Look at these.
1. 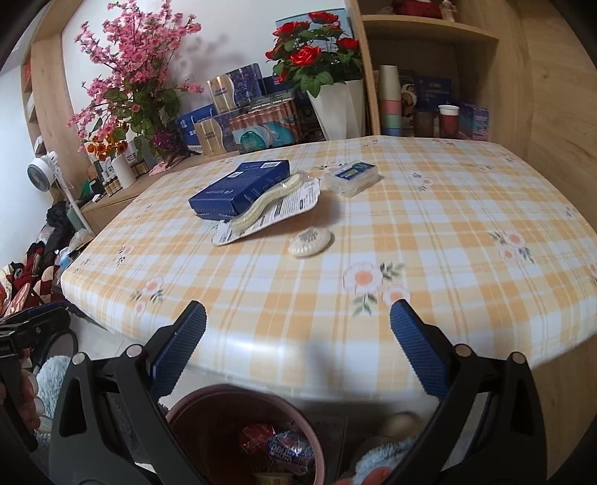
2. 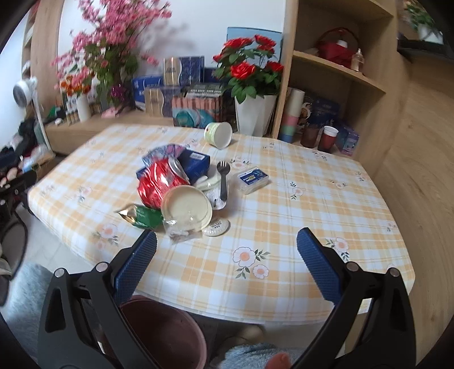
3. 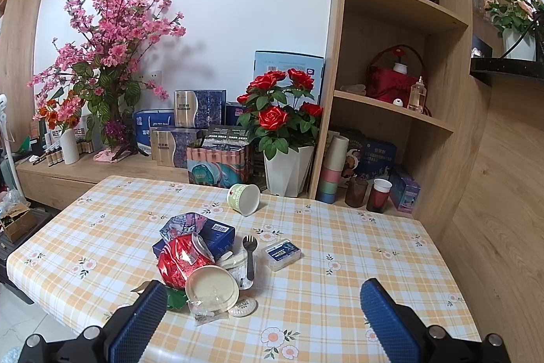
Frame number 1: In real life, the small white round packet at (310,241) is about 0.053 m long.
